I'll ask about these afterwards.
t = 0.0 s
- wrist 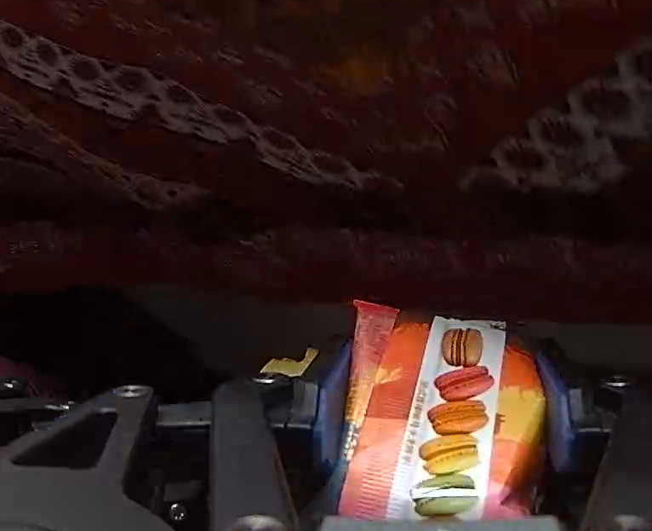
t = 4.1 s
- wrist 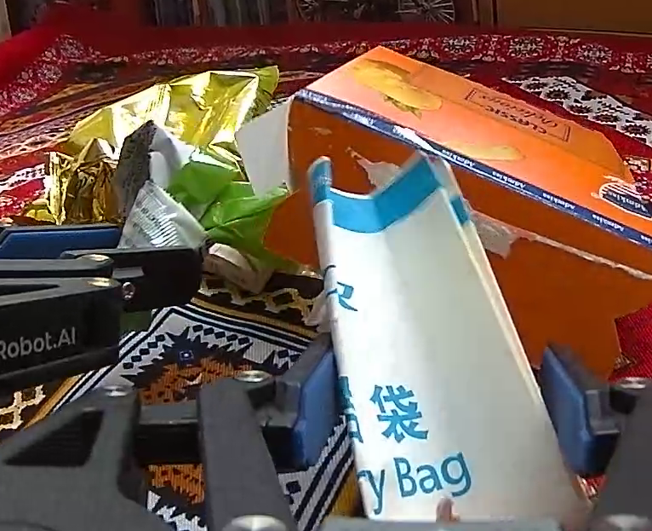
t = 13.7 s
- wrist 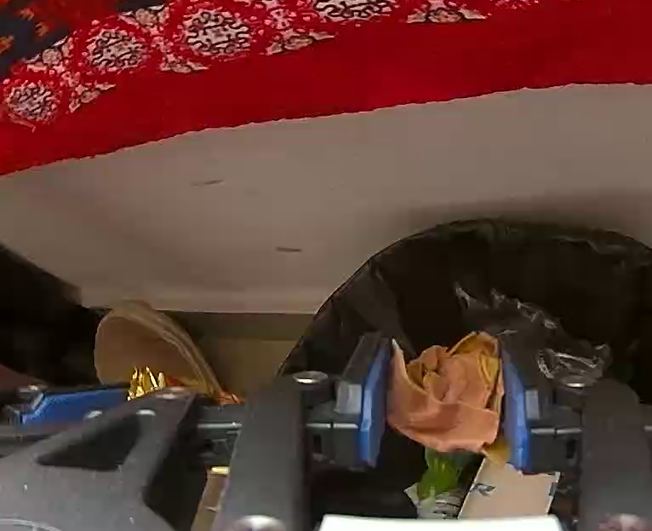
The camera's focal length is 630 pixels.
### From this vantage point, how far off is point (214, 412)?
9.7 centimeters

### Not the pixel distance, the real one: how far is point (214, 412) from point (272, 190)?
33.7 centimeters

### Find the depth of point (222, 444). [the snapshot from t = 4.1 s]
8.0 centimeters

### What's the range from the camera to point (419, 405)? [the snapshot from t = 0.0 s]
11.3 centimeters

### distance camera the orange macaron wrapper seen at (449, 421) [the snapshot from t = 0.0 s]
10.8 centimeters

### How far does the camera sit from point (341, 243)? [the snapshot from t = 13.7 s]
48.1 centimeters

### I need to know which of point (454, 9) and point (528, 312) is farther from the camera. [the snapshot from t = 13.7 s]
point (528, 312)

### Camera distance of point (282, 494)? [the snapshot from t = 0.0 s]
6.9 centimeters

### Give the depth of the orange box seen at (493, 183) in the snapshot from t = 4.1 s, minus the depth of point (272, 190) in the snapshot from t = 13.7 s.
-23.4 centimeters

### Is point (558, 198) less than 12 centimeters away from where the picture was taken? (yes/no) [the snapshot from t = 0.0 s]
no

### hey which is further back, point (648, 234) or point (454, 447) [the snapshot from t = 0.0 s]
point (648, 234)

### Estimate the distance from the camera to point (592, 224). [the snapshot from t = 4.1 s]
18.4 centimeters

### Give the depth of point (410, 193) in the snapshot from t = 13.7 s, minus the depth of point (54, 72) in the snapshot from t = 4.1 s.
-23.1 centimeters

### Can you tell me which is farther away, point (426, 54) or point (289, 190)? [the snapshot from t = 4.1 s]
point (426, 54)

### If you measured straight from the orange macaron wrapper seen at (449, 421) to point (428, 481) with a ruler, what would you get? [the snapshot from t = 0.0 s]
1.3 centimeters

